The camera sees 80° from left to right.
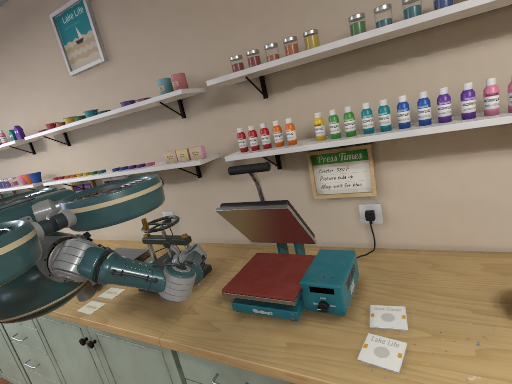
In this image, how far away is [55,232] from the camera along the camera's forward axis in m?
0.861

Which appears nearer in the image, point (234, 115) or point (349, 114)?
point (349, 114)

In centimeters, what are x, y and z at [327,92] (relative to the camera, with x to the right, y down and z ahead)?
(26.7, -37.2, 115.0)

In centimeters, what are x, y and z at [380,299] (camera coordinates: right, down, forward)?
(38.4, 33.2, 94.9)

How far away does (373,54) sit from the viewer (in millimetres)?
1042

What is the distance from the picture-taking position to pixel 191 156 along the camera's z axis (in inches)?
54.92

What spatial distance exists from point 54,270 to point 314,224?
971 millimetres

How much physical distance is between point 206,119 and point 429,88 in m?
0.910

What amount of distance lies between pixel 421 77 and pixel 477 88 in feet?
0.530

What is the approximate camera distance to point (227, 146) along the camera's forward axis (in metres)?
1.436

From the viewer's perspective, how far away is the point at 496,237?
1.047m

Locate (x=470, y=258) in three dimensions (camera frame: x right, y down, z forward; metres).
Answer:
(0.733, 0.227, 1.051)

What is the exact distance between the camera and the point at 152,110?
157.8 cm

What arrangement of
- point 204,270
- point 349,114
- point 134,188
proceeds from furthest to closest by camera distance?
point 204,270
point 349,114
point 134,188

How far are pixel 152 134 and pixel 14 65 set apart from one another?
1.205m

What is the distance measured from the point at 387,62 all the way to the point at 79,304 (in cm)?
154.5

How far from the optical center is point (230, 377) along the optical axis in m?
0.936

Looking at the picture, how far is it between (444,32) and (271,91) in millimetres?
605

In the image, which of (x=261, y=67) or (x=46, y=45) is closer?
(x=261, y=67)

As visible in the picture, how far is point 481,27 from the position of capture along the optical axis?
89.3 cm

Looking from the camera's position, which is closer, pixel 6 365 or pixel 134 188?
pixel 134 188

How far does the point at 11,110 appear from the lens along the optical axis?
2.191 m

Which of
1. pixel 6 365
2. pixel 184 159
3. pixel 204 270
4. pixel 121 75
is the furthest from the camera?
pixel 6 365
